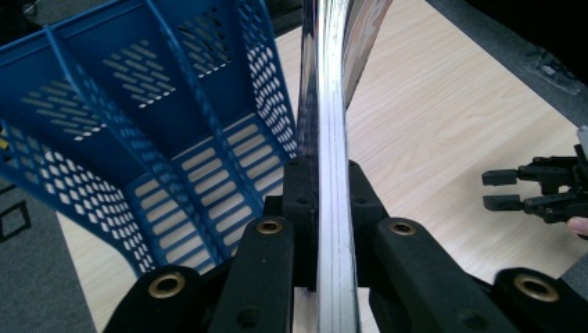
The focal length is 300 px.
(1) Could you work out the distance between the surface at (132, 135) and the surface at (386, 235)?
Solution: 32.4 centimeters
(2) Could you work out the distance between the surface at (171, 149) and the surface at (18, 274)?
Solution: 100.7 centimeters
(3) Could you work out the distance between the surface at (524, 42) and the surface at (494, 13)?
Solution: 19.6 centimeters
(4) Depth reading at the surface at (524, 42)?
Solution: 139.2 centimeters
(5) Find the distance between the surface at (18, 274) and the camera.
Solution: 102.9 centimeters
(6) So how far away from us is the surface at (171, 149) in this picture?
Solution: 48.5 centimeters
